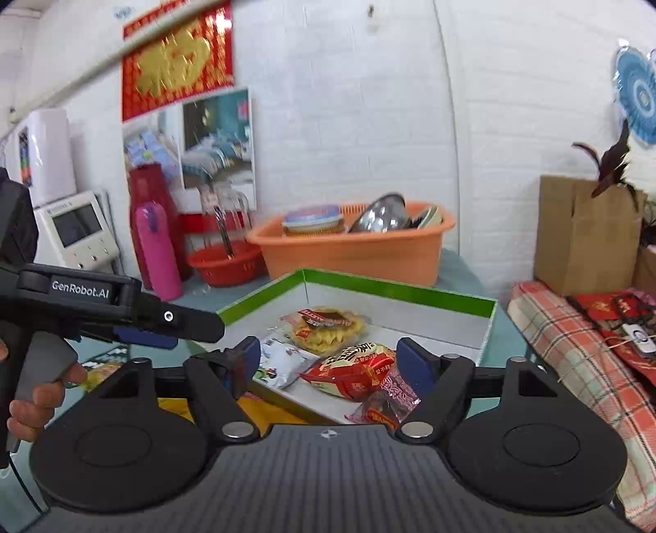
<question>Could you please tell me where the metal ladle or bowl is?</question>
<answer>The shiny metal item is in the orange plastic tub.</answer>
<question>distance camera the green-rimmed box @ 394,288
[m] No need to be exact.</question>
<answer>0.36m</answer>
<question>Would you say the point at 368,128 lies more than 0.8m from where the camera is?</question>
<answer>No</answer>
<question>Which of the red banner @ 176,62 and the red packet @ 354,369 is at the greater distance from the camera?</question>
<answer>The red banner</answer>
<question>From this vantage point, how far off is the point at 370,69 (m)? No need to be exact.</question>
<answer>0.55m</answer>
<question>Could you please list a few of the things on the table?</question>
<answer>Snack packets, a pink bottle, an orange tub</answer>
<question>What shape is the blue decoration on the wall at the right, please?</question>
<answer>Round</answer>
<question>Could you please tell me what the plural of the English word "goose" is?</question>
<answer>Geese</answer>
